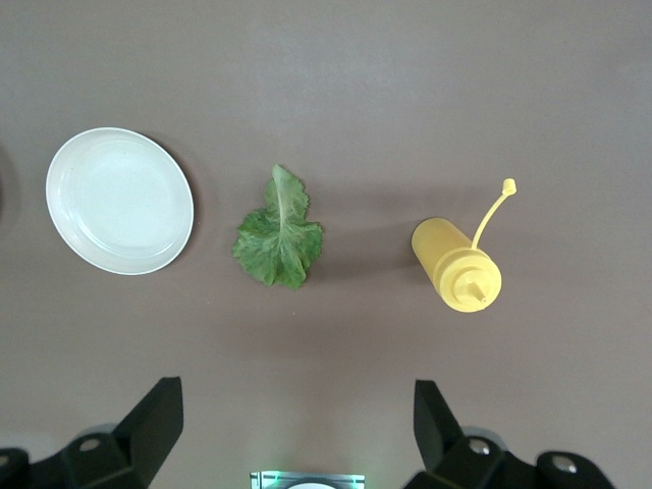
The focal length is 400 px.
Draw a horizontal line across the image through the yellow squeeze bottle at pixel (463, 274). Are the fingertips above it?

nope

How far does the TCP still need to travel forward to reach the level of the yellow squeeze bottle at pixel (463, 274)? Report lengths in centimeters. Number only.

14.8

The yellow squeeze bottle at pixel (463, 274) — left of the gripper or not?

nope

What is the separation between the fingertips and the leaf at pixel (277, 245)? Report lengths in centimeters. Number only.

38.4

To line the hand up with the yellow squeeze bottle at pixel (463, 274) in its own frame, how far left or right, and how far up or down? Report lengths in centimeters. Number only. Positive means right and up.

(11.8, 2.0)

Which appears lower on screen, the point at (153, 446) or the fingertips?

the point at (153, 446)

